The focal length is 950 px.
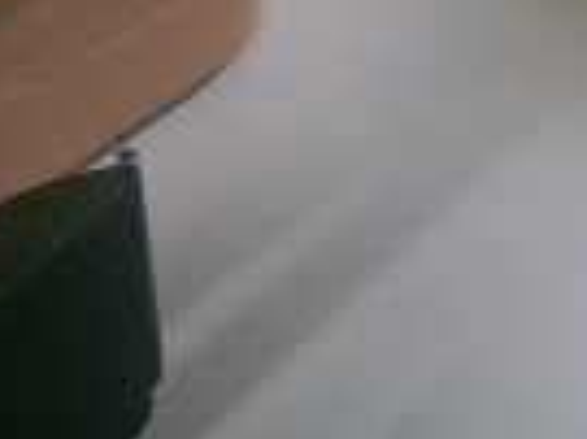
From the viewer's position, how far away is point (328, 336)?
14.7cm

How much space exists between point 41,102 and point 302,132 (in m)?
0.043

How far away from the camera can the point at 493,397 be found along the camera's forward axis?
0.140m

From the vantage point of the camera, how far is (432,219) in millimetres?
157

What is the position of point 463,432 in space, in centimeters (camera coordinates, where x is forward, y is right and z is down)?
(13.8, 2.5, 3.1)

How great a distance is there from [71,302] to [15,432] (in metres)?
0.010

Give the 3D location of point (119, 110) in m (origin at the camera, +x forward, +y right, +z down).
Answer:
(0.160, -0.026, -0.018)

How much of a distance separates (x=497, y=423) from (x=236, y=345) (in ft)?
0.132

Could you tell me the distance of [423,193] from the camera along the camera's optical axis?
0.526 ft

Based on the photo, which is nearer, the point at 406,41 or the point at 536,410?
the point at 536,410

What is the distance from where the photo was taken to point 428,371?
0.143 meters

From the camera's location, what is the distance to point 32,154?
0.153 metres

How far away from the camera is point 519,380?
14.1 centimetres

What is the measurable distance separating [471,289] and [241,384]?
37mm

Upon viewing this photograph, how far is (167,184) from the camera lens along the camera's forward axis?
0.164m

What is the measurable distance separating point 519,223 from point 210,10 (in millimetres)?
62

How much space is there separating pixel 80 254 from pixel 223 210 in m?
0.082

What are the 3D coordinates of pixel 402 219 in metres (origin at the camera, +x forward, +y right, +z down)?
(0.158, 0.018, 0.000)

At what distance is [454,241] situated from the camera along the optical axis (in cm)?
15.5
